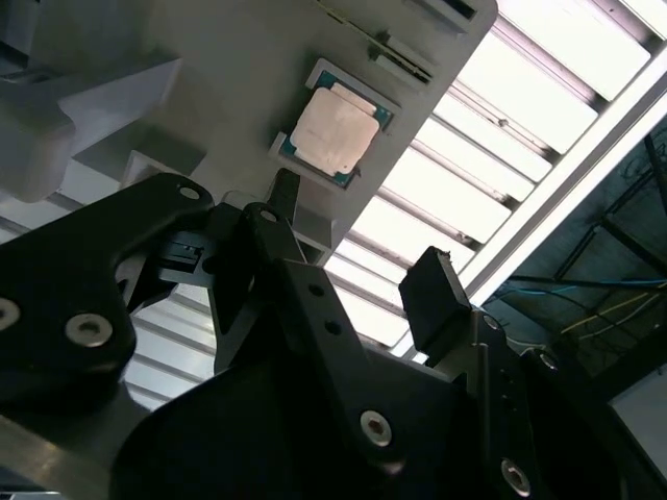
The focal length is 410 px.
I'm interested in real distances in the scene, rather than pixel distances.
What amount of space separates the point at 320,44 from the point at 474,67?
93mm

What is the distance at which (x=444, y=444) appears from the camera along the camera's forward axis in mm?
74

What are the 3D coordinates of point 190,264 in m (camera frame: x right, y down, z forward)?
(-0.036, 0.004, 0.104)

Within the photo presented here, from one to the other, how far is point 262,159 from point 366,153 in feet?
0.220

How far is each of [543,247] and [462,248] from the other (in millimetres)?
1109

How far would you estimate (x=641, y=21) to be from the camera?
23.6 centimetres

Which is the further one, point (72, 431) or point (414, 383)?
point (414, 383)

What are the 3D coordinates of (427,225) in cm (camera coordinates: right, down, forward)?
(6.9, -1.6, 29.9)

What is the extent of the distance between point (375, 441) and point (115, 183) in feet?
0.907

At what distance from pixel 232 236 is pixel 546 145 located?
0.796ft

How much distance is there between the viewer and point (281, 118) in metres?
0.252

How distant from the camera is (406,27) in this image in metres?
0.227

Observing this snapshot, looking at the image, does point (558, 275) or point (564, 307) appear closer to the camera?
point (558, 275)

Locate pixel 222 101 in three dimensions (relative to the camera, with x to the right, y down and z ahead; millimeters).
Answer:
(-66, -88, 247)

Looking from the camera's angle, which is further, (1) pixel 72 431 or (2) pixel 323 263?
(2) pixel 323 263

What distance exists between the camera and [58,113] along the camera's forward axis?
0.126 metres

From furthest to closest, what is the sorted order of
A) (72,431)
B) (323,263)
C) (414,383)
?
(323,263)
(414,383)
(72,431)

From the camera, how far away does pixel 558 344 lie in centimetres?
142.6

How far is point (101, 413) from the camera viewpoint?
59 millimetres

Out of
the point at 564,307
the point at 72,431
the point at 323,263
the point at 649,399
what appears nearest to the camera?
the point at 72,431

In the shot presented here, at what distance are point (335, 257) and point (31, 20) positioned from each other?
232 millimetres

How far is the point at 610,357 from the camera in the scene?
4.915 feet

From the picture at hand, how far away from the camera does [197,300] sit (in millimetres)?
331
